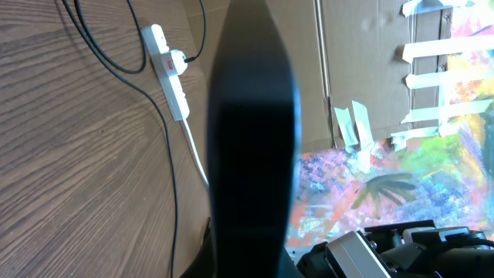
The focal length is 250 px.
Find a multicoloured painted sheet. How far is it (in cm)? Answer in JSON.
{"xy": [428, 181], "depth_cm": 110.6}
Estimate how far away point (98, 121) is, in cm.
33.2
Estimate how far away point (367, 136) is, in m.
1.026
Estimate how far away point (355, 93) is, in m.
0.956
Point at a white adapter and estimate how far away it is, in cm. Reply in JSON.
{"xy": [170, 66], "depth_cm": 51.3}
